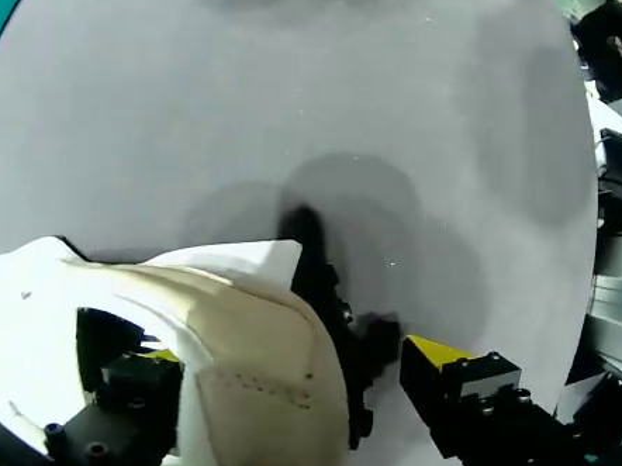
### Give me the range from the camera to pixel (448, 3).
1. 268 millimetres
2. 74 millimetres
3. 141 millimetres
3

### Determine whether pixel (342, 255) is positioned at a distance of less than 80 millimetres from the camera.
1. Yes
2. No
2

### What's the distance to pixel (389, 370) from the camera position?
1. 95 millimetres
2. 321 millimetres
3. 214 millimetres
4. 143 millimetres
4

### Tell me the distance between the camera and pixel (422, 216).
1. 72 millimetres
2. 554 millimetres
3. 281 millimetres
4. 142 millimetres
4

### What's the camera depth reading for pixel (524, 45)?
1. 75 millimetres
2. 270 millimetres
3. 142 millimetres
3

### Estimate the camera's range to pixel (553, 159).
1. 32 millimetres
2. 303 millimetres
3. 143 millimetres
4. 68 millimetres
3

### Work out how far pixel (539, 156) is from the camera's viewpoint.
1. 143 millimetres
2. 61 millimetres
3. 94 millimetres
4. 219 millimetres
1

